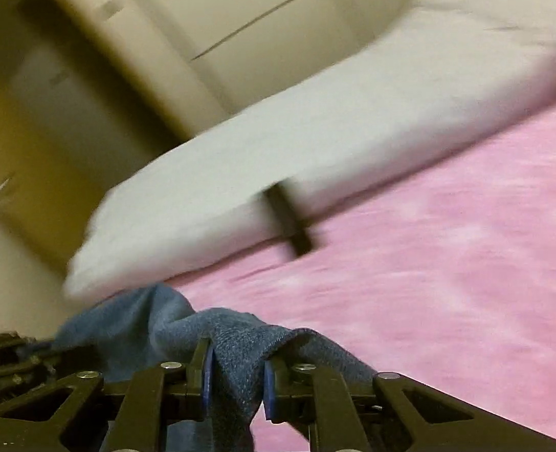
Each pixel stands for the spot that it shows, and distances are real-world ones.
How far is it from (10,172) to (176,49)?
1166 mm

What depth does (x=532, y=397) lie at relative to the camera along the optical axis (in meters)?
0.375

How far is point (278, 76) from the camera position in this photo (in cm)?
203.6

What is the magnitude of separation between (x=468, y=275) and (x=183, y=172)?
0.867 metres

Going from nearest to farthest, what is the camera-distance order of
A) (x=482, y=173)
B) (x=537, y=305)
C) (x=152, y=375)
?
1. (x=152, y=375)
2. (x=537, y=305)
3. (x=482, y=173)

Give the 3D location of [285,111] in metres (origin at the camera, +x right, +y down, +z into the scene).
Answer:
(0.028, -0.331, 1.075)

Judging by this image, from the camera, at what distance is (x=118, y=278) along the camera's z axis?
0.934 metres

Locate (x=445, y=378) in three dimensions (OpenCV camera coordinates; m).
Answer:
(0.238, 0.200, 0.462)

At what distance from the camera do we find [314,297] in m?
0.693

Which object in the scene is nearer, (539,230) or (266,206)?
(539,230)

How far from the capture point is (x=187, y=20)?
1805mm

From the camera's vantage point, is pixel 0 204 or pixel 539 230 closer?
pixel 539 230

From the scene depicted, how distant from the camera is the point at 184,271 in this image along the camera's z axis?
35.20 inches

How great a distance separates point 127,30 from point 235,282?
174.0cm

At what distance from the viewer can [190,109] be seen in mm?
2184

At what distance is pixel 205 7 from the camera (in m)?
1.764

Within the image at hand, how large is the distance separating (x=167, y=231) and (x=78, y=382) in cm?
88.2

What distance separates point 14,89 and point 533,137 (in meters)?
3.095

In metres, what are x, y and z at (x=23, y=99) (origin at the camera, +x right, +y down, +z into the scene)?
(-1.884, -1.034, 2.342)

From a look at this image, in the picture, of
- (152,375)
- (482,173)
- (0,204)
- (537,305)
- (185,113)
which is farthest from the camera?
(185,113)

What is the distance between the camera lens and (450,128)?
70.4 cm

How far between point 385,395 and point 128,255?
3.134 feet

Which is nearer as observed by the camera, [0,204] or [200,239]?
[200,239]
